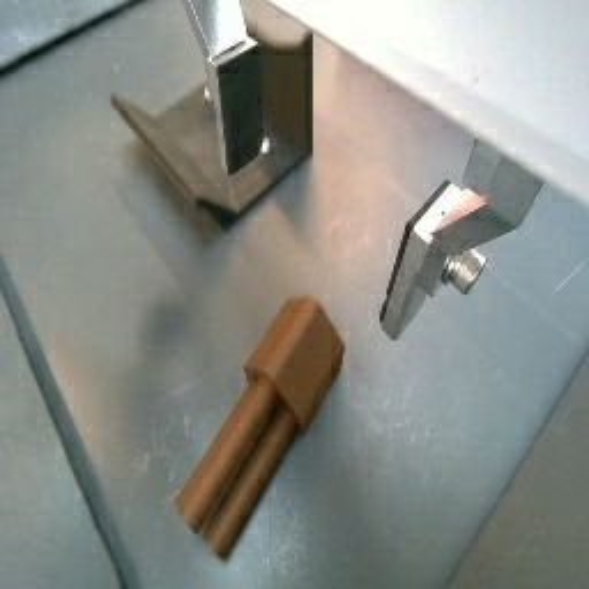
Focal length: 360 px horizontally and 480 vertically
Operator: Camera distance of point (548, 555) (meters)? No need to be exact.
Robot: about 0.14 meters
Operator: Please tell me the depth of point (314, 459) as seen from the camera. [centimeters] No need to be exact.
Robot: about 19 centimeters
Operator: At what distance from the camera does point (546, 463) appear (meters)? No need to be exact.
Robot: about 0.17 meters
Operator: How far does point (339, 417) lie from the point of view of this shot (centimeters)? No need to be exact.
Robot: about 20 centimeters
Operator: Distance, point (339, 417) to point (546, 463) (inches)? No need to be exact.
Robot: about 4 inches
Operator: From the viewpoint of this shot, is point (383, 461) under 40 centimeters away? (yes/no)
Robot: yes
